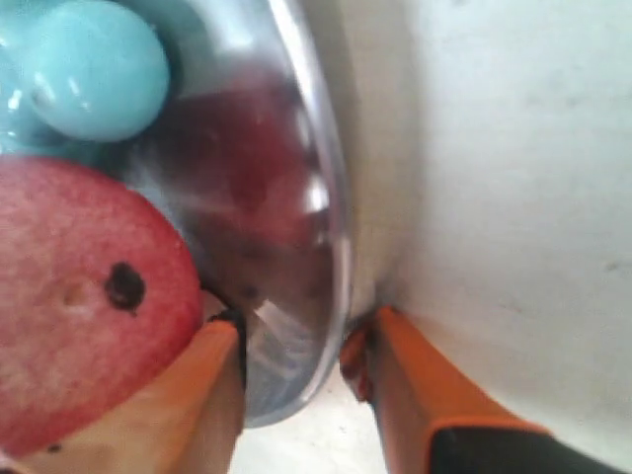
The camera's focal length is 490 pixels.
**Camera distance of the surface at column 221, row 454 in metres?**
0.094 m

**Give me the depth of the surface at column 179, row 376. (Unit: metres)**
0.084 m

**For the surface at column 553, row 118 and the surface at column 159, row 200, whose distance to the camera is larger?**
the surface at column 159, row 200

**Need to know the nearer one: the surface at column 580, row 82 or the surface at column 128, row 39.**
the surface at column 580, row 82

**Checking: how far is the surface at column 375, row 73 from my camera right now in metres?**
0.087 m

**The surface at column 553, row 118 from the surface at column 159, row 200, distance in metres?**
0.102 m

